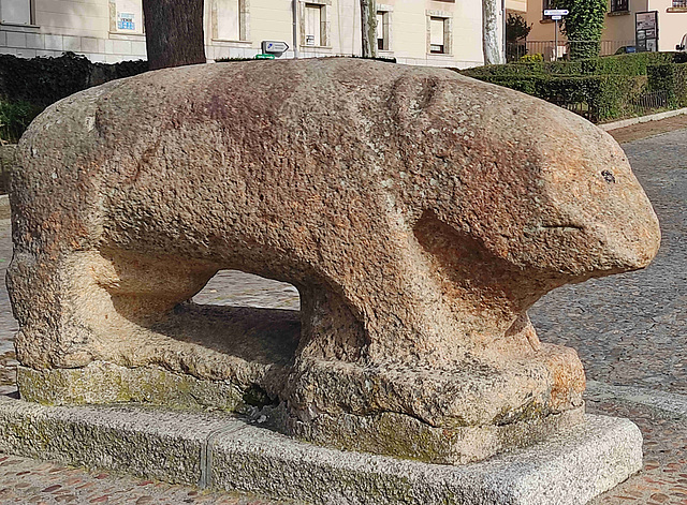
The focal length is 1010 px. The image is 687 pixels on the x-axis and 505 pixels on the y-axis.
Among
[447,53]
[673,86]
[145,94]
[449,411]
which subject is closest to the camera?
[449,411]

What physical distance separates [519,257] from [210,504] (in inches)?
51.1

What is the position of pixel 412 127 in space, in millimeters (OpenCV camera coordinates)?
(219, -397, 3184)

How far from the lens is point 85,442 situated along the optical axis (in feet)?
12.1

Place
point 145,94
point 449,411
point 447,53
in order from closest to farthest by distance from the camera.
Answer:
point 449,411 < point 145,94 < point 447,53

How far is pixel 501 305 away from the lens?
332cm

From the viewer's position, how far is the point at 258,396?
3656 millimetres

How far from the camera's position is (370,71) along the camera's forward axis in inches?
136

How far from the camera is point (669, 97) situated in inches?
786

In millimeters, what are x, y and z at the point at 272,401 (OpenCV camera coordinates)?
(-257, 538, 3633)

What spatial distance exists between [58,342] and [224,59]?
1754 cm

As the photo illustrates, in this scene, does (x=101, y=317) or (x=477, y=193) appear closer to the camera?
(x=477, y=193)

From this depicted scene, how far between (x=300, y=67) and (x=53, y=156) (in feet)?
3.22

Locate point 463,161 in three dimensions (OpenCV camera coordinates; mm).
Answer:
(368, -281, 3100)

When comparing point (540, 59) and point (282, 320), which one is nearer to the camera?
point (282, 320)

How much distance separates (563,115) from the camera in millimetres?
3207

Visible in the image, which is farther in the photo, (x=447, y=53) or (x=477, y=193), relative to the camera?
(x=447, y=53)

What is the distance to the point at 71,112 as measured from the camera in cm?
378

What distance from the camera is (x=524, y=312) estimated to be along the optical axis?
3.45 m

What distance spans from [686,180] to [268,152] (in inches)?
382

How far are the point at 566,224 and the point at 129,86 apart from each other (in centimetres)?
171

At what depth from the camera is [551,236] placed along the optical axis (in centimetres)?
305

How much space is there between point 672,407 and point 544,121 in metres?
1.75
